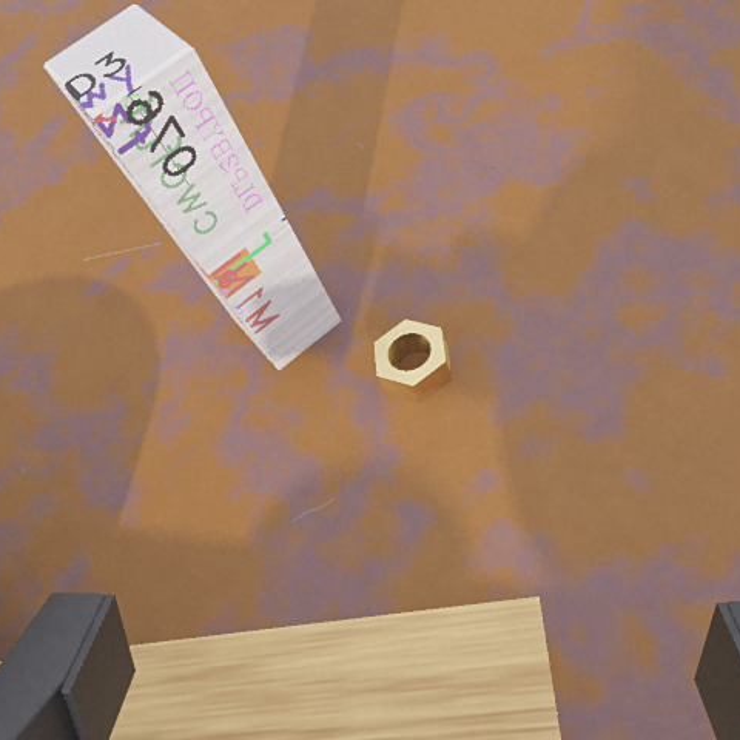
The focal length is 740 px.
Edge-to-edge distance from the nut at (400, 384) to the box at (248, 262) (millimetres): 21
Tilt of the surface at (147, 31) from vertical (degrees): 90
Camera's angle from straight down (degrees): 36
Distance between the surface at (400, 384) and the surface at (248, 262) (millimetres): 51
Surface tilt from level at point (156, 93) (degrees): 90
